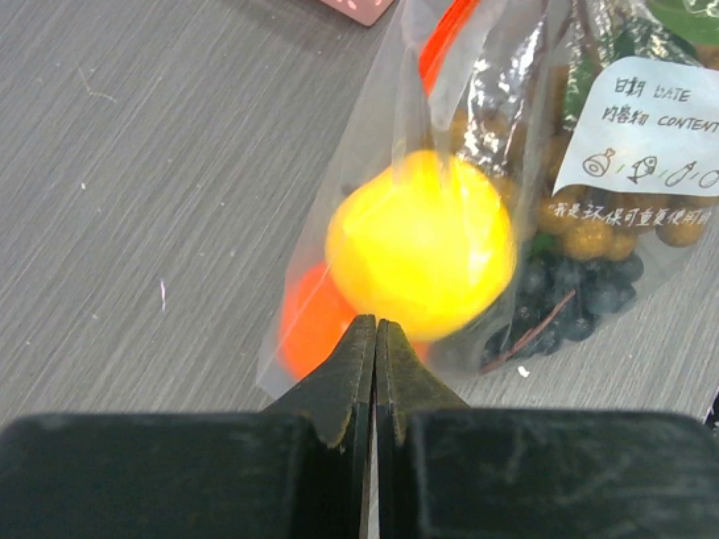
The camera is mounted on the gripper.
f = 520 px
Work out how far the spot at [306, 197] is from the camera's viewpoint. A rough figure will do. Tell me briefly.
Looking through the camera, the spot at [306, 197] is about 40 cm away.
Depth ordering question: the spot at [24, 136] in front of the spot at [181, 396] relative to the camera? (Y/N)
N
Can you tell if the spot at [173, 253] is closer to the camera than the spot at [399, 295]? (Y/N)
N
Check whether the distance from the camera to the spot at [166, 219] exceeds 66 cm. (Y/N)
N
i need the depth for the spot at [318, 417]
A rough figure will do. Tell me briefly.
From where the picture was taken, the spot at [318, 417] is about 8 cm away.
